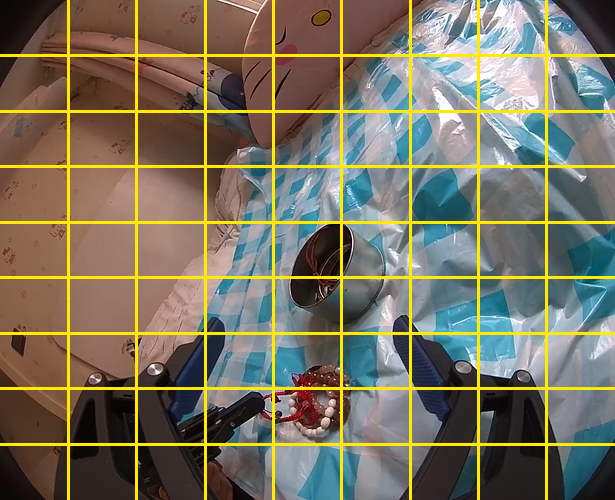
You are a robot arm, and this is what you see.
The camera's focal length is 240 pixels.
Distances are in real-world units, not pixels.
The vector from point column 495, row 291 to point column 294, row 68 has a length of 0.869 meters.
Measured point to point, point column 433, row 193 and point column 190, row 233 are 0.987 meters apart.
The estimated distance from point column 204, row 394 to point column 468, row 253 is 0.478 meters.
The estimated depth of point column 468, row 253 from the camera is 0.143 meters.
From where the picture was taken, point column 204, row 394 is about 0.375 meters away.
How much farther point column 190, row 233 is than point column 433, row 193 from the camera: 0.762 meters.
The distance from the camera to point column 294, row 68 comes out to 0.628 meters.
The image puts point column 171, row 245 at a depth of 0.873 meters.
